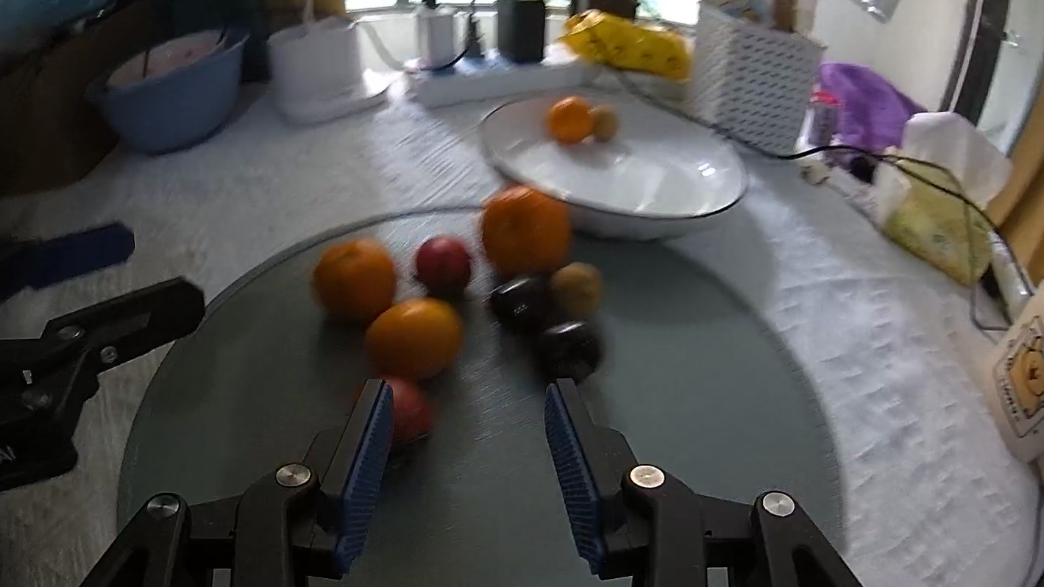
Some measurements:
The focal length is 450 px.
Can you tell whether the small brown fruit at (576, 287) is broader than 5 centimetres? no
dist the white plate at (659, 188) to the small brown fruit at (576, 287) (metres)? roughly 0.132 metres
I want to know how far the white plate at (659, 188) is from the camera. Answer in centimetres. roughly 27.5 centimetres
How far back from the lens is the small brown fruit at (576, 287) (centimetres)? roughly 19.0 centimetres
